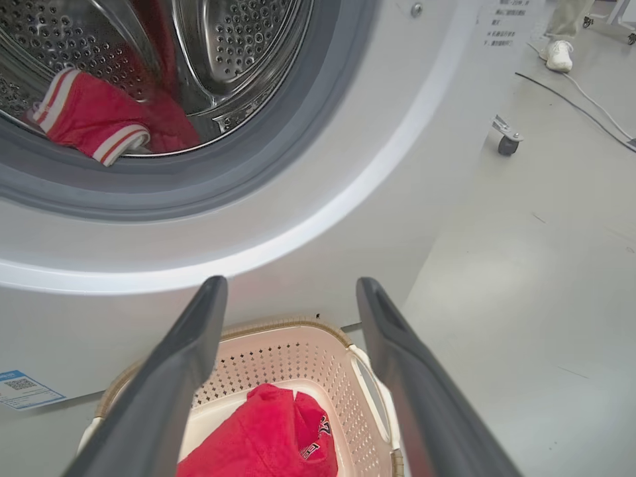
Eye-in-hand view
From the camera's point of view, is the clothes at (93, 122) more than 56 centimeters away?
No.

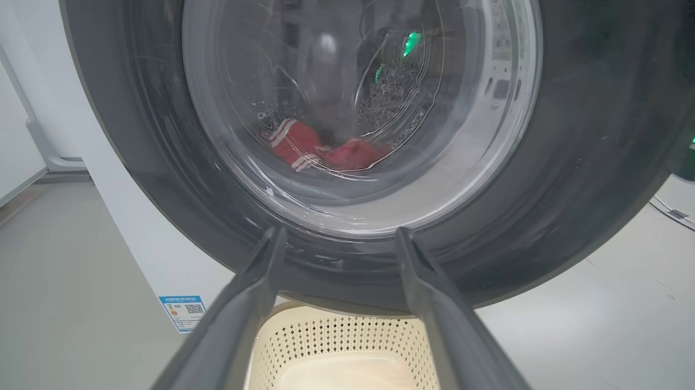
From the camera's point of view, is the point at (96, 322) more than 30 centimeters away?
Yes.

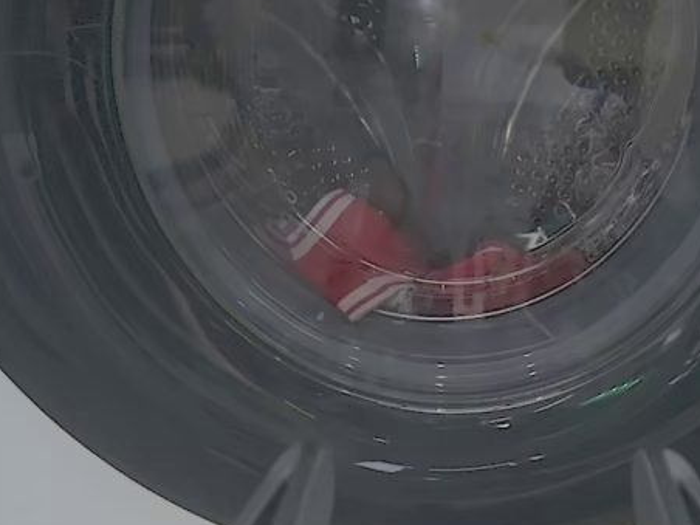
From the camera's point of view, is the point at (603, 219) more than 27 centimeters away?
Yes.

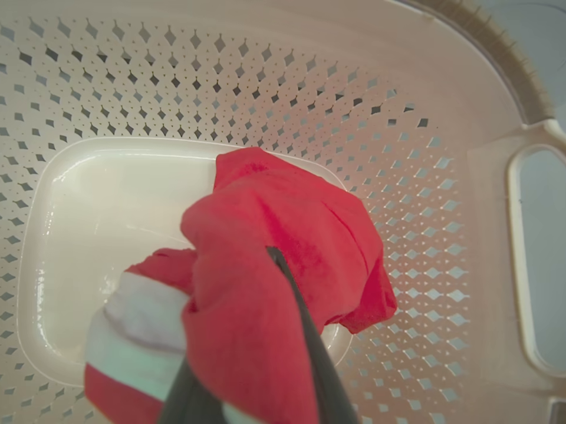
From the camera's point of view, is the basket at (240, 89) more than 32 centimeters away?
No.

